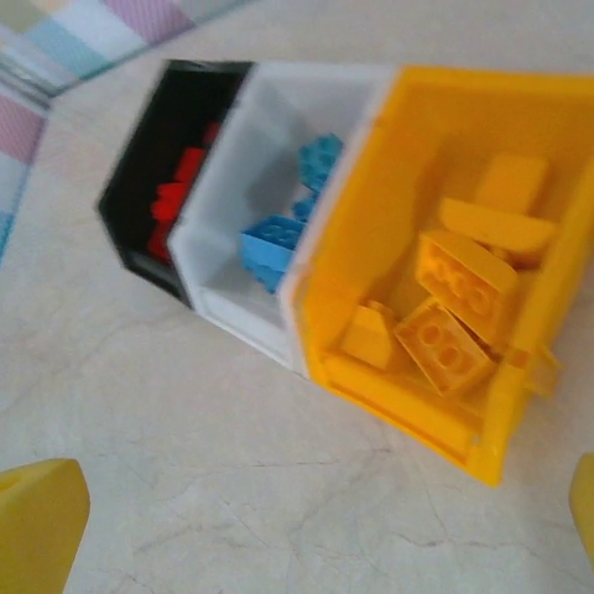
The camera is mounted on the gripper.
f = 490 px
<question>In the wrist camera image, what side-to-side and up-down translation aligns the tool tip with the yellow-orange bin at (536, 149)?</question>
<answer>11.2 cm to the right, then 3.1 cm up</answer>
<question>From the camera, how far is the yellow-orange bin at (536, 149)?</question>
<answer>25.6 cm</answer>
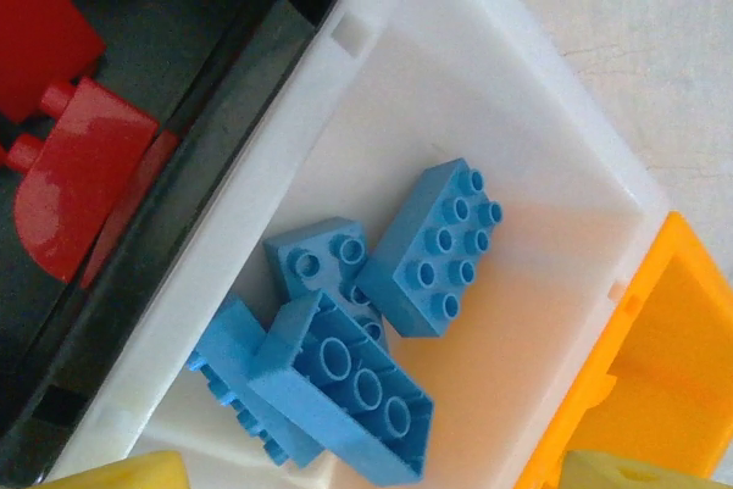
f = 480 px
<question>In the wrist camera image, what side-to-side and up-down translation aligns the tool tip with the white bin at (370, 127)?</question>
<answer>0.0 cm to the left, then 5.0 cm up</answer>
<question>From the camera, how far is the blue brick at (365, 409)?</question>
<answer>14.9 cm</answer>
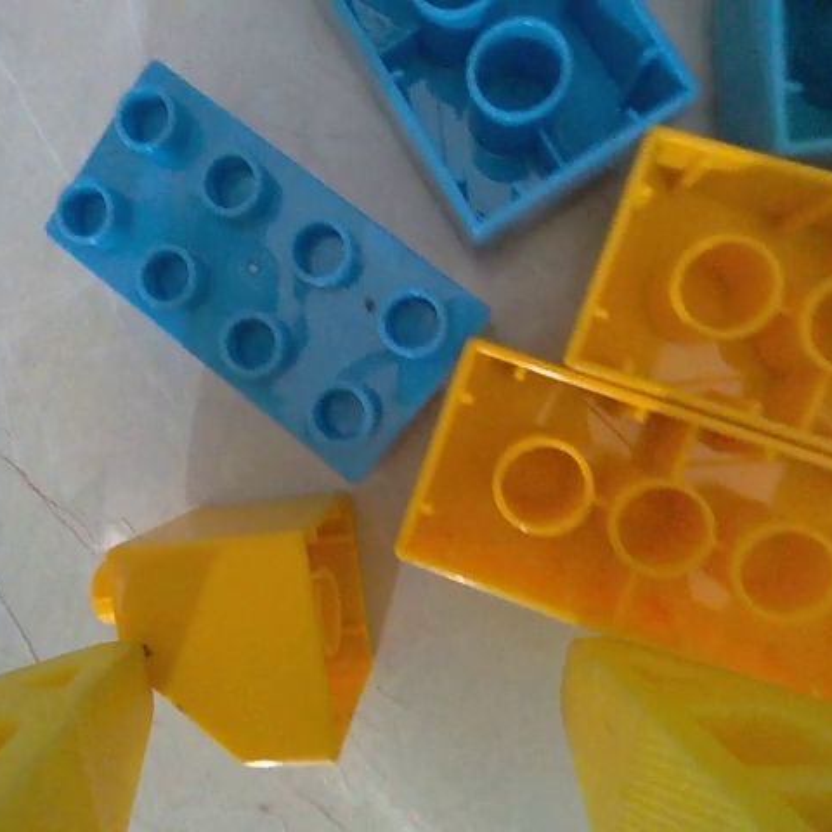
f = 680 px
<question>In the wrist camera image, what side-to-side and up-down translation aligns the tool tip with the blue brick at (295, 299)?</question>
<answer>0.8 cm to the left, then 4.5 cm up</answer>
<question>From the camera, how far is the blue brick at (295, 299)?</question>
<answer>9.6 cm</answer>
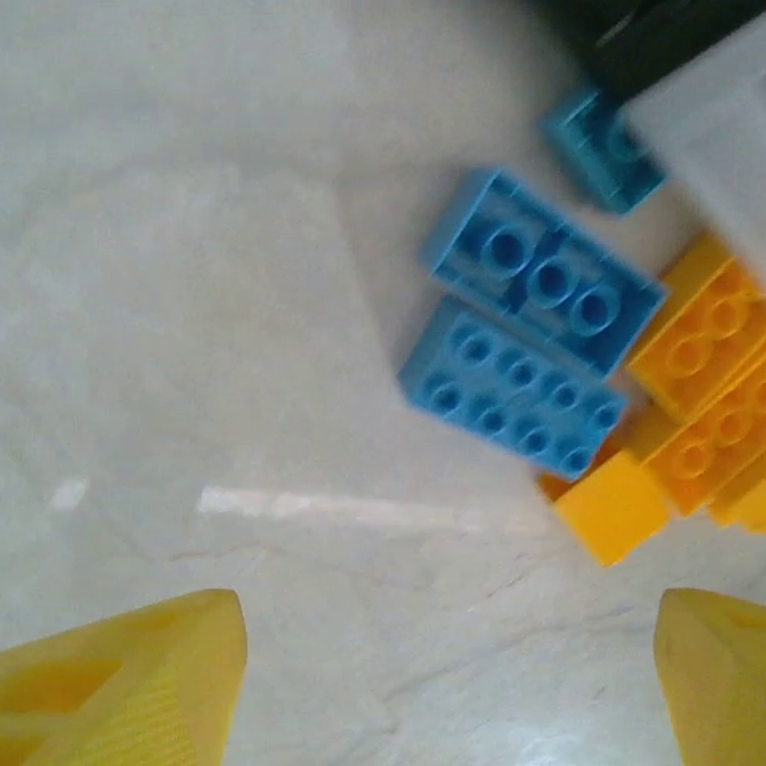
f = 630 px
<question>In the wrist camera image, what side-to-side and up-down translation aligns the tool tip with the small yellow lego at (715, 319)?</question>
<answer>8.3 cm to the right, then 0.6 cm up</answer>
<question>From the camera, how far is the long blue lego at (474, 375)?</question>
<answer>17.9 cm</answer>
